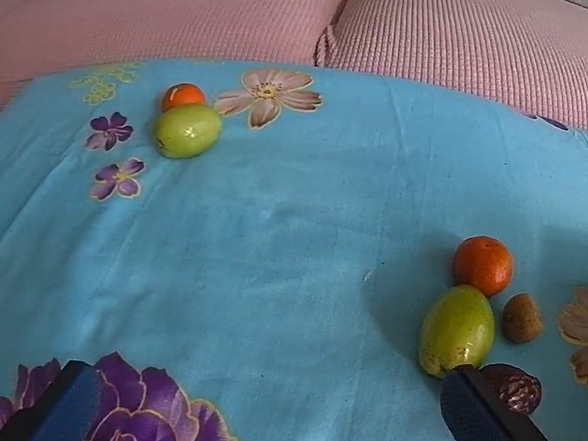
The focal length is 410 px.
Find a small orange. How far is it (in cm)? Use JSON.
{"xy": [183, 96], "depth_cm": 30.0}
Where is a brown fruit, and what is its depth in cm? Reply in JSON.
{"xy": [522, 318], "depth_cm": 18.5}
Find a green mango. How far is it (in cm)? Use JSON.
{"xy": [456, 338], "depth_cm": 17.1}
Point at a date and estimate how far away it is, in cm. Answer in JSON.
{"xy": [518, 392], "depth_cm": 15.2}
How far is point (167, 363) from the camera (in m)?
0.20
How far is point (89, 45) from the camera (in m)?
0.47
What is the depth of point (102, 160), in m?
0.30
